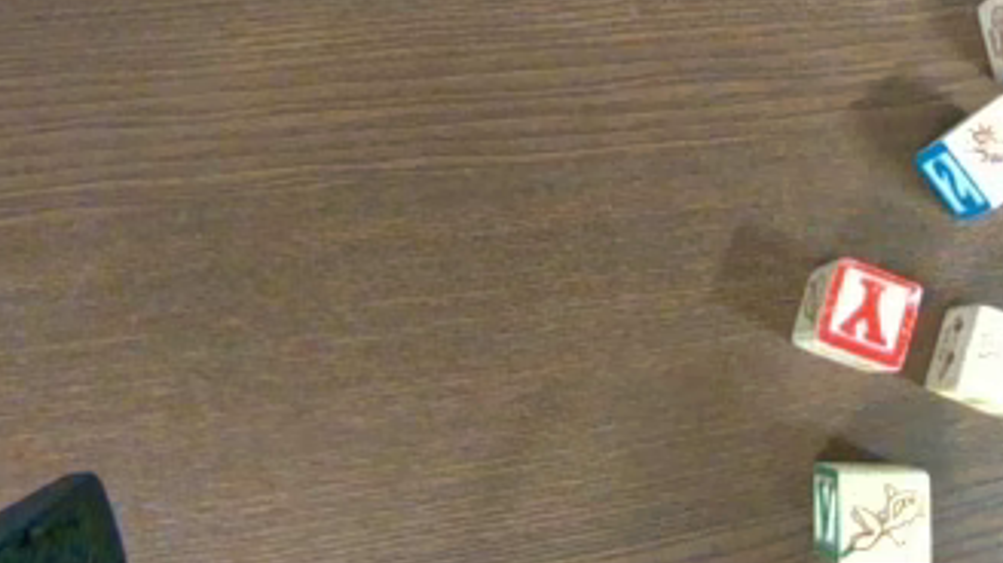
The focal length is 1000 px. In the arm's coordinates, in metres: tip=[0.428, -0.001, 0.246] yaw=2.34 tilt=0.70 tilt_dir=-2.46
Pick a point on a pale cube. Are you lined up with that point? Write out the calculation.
Pale cube: pixel (873, 497)
Going straight down, the gripper lands at: (559, 446)
Error right in the image ≈ 0.101 m
Error up in the image ≈ -0.015 m
Image right, in the arm's axes = (cos(yaw), sin(yaw)) = (cos(2.34), sin(2.34)) = (-0.696, 0.718)
Image up, in the arm's axes = (-sin(yaw), cos(yaw)) = (-0.718, -0.696)
Move = error right × image right + error up × image up = 0.101 × (-0.696, 0.718) + (-0.015) × (-0.718, -0.696) = (-0.060, 0.083) m
Goal = tip + move = (0.428, -0.001) + (-0.060, 0.083) = (0.368, 0.082) m
Length of the move = √((-0.060)² + 0.083²) = 0.102 m
Lined up (within 0.02 m)? 0.102 ≥ 0.02, so no
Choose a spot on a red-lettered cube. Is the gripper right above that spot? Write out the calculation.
Red-lettered cube: pixel (860, 304)
Going straight down, the gripper lands at: (559, 446)
Error right in the image ≈ 0.098 m
Error up in the image ≈ 0.047 m
Image right, in the arm's axes = (cos(yaw), sin(yaw)) = (cos(2.34), sin(2.34)) = (-0.696, 0.718)
Image up, in the arm's axes = (-sin(yaw), cos(yaw)) = (-0.718, -0.696)
Move = error right × image right + error up × image up = 0.098 × (-0.696, 0.718) + 0.047 × (-0.718, -0.696) = (-0.102, 0.038) m
Goal = tip + move = (0.428, -0.001) + (-0.102, 0.038) = (0.326, 0.037) m
Length of the move = √((-0.102)² + 0.038²) = 0.109 m
Lined up (within 0.02 m)? 0.109 ≥ 0.02, so no
